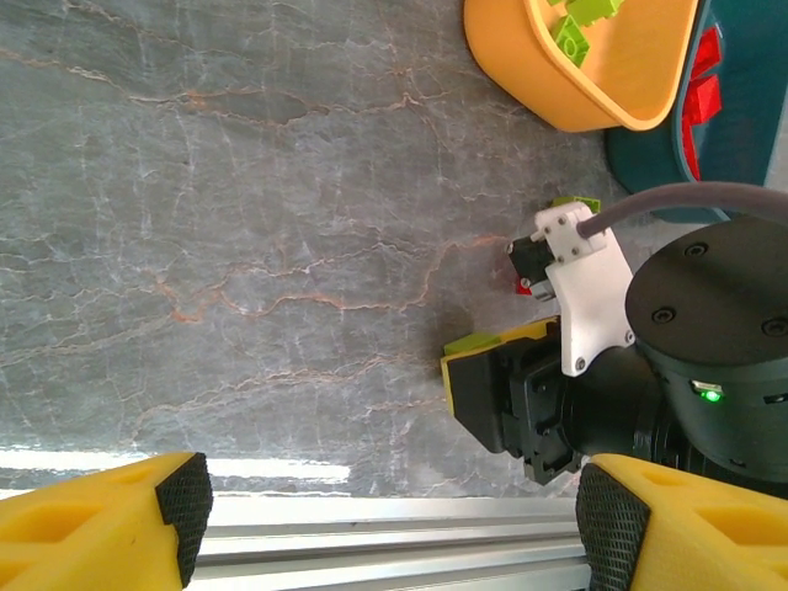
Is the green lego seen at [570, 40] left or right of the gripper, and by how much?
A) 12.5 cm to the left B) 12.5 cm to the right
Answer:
B)
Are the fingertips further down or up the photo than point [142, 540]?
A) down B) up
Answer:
B)
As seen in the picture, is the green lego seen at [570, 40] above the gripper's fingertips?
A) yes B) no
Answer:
A)
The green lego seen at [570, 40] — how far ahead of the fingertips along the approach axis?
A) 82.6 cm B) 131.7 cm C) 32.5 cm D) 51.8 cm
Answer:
C)
